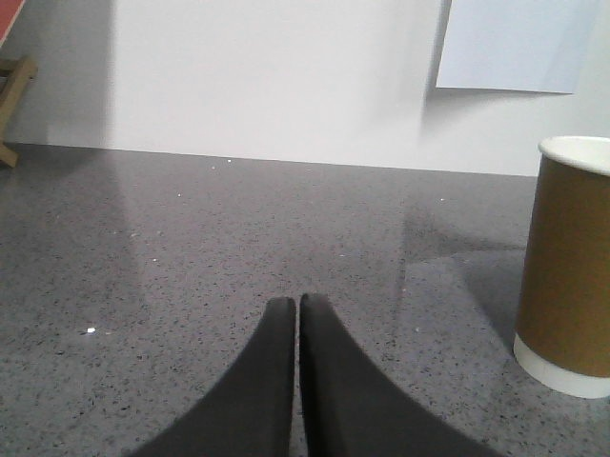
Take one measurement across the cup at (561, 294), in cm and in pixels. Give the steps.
Real span ≈ 15.0 cm
Endpoints: (561, 136), (561, 391)
Span in pixels = 391 - 136 = 255 px
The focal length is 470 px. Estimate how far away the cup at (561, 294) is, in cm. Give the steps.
Depth = focal length × real span / span in pixels = 470 × 15.0 / 255 = 27.6 cm
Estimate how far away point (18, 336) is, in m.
0.28
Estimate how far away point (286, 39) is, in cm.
60.7
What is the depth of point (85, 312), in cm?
30.8
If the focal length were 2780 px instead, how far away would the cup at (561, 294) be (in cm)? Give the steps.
Depth = focal length × real span / span in pixels = 2780 × 15.0 / 255 = 163.5 cm
